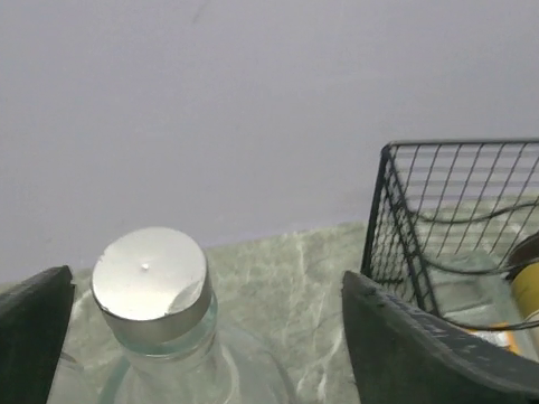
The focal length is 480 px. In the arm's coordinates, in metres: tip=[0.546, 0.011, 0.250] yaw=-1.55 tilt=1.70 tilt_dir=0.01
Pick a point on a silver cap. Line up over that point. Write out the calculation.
Silver cap: at (152, 293)
Going straight down, the gripper lands at: (206, 281)
Offset right in the image ≈ -0.012 m
Offset up in the image ≈ -0.015 m
Image right, in the arm's axes = (cos(yaw), sin(yaw)) = (cos(-1.55), sin(-1.55)) = (0.021, -1.000)
Image up, in the arm's axes = (-sin(yaw), cos(yaw)) = (1.000, 0.021)
Move = offset right × image right + offset up × image up = -0.012 × (0.021, -1.000) + (-0.015) × (1.000, 0.021) = (-0.015, 0.012) m
Target = tip + move = (0.546, 0.011) + (-0.015, 0.012) = (0.531, 0.023) m
Length of the move = √((-0.015)² + 0.012²) = 0.019 m
Lined up to begin with (within 0.02 m)? 0.019 < 0.02, so yes
